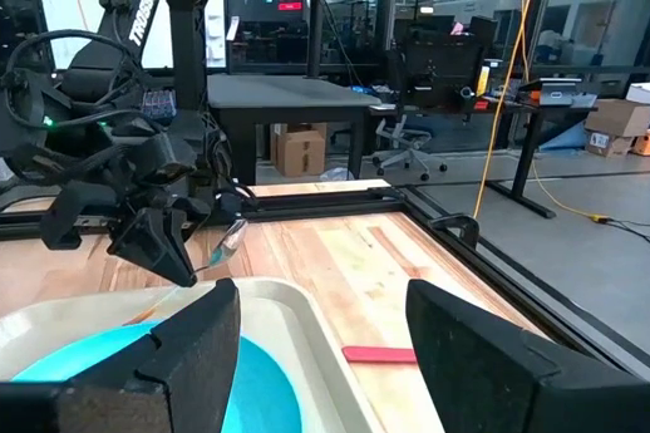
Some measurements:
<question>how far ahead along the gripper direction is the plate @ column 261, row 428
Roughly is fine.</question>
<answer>The plate @ column 261, row 428 is 16 centimeters ahead.</answer>
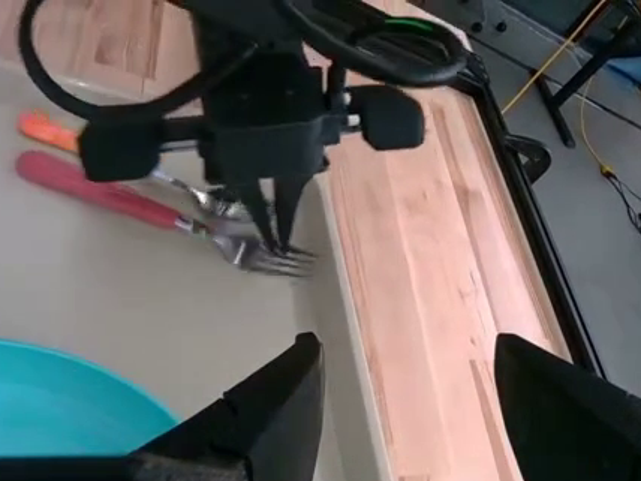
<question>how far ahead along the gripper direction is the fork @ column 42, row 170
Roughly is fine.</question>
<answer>The fork @ column 42, row 170 is 20 centimeters ahead.</answer>
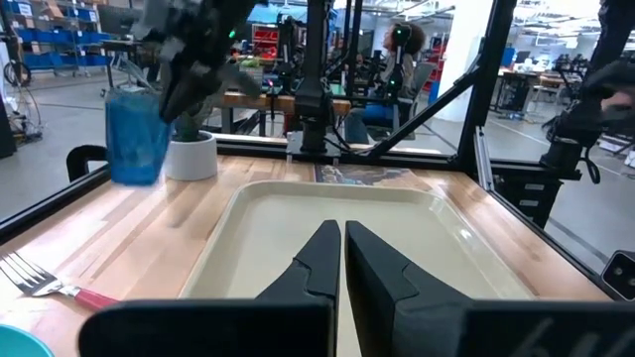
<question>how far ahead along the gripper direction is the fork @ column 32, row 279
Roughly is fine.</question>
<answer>The fork @ column 32, row 279 is 18 centimeters ahead.</answer>
